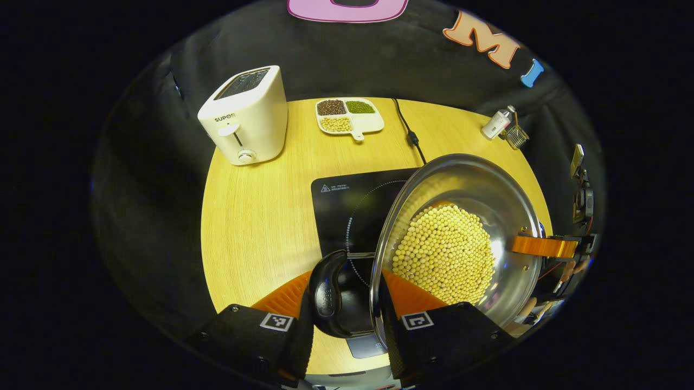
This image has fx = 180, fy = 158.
(1) At what distance from the camera does the steel pot seen at [466, 216] appear?
1: 12 cm 2: 6 cm 3: 3 cm 4: 22 cm
Solution: 4: 22 cm
(2) Need the farther of the black induction cooktop seen at [347, 206] and the black handle seen at [325, 292] from the camera.
1: the black induction cooktop 2: the black handle
Solution: 1: the black induction cooktop
(3) Distance of the spot at [463, 125] from the lens?
1: 33 cm 2: 46 cm
Solution: 2: 46 cm
(4) Find which of the round wooden table seen at [255, 216] and the white toaster seen at [246, 117] lies farther from the camera.
1: the white toaster 2: the round wooden table
Solution: 2: the round wooden table
(5) Let me check the distance from the steel pot seen at [466, 216] to the spot at [228, 171].
1: 96 cm 2: 209 cm 3: 45 cm 4: 21 cm
Solution: 3: 45 cm
(6) How far back from the lens is the spot at [479, 212]?
1: 4 cm 2: 7 cm 3: 22 cm 4: 12 cm
Solution: 3: 22 cm
(7) Depth to the spot at [405, 255], please.
1: 5 cm 2: 10 cm 3: 19 cm
Solution: 3: 19 cm
